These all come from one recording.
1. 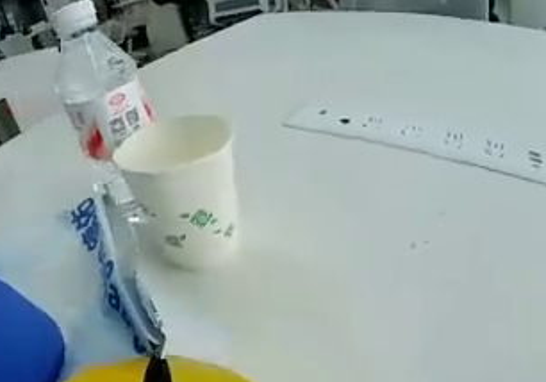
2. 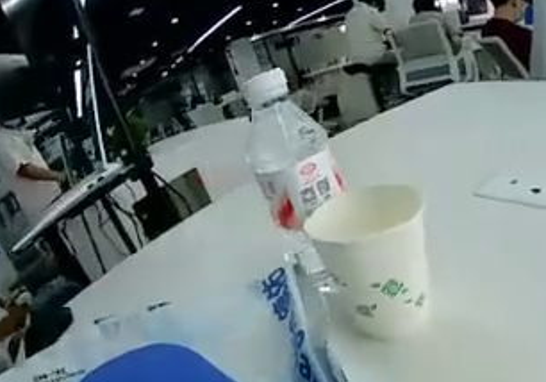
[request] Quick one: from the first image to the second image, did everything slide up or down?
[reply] down
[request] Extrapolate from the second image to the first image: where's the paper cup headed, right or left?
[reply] left
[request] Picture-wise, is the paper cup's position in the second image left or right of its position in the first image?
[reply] right
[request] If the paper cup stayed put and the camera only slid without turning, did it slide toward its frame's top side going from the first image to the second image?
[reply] yes
